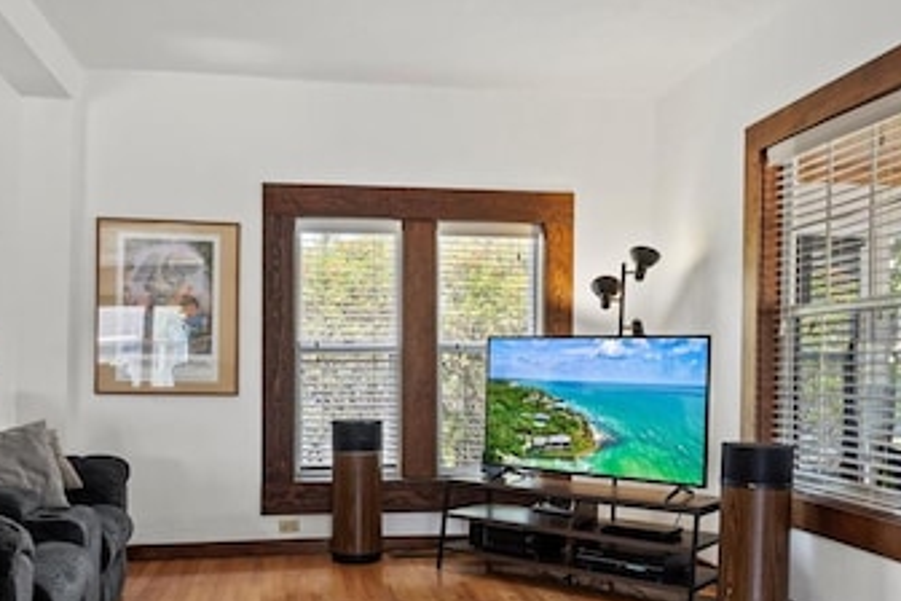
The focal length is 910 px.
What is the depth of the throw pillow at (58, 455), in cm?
427.1
